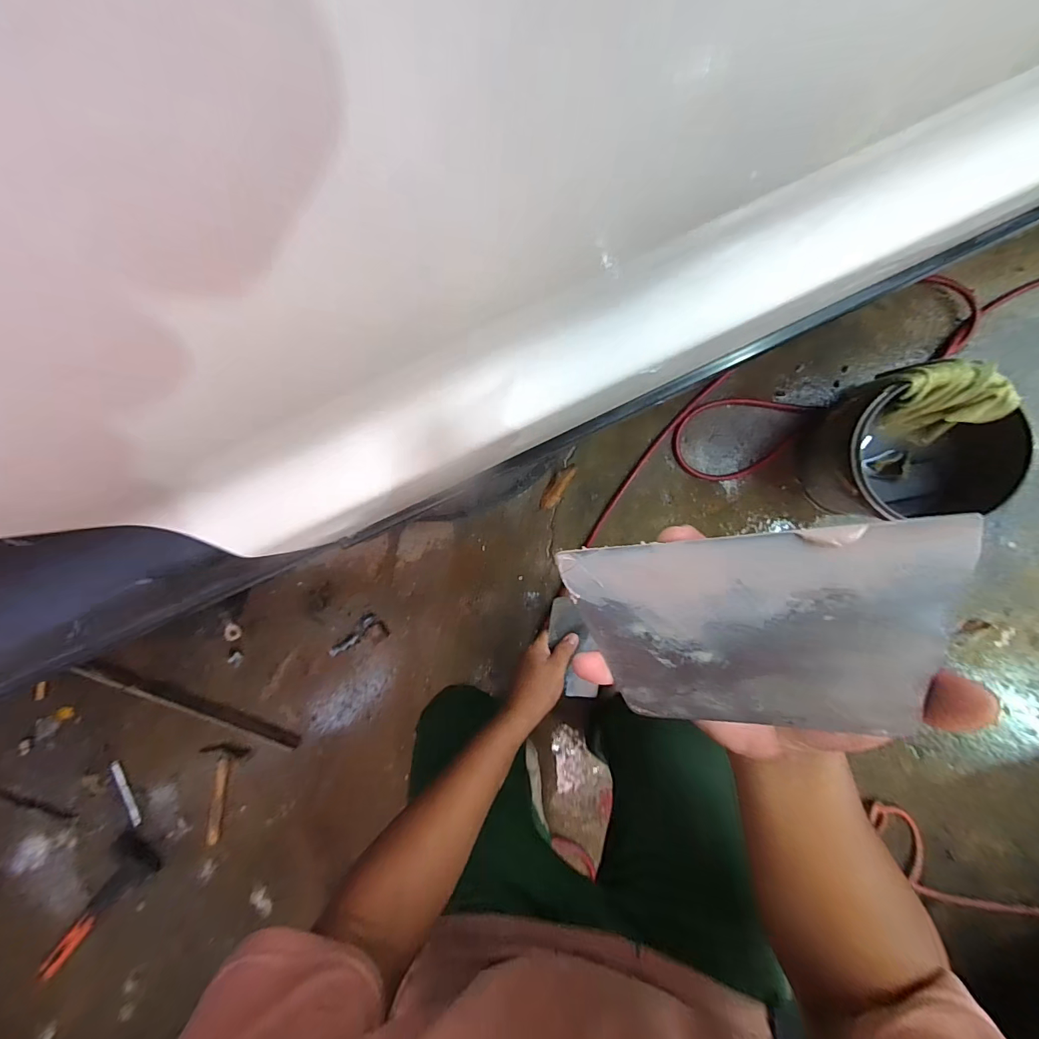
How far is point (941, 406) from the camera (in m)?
0.618
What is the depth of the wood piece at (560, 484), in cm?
95.0
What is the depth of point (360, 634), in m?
1.027
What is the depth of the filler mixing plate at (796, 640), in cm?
18.7
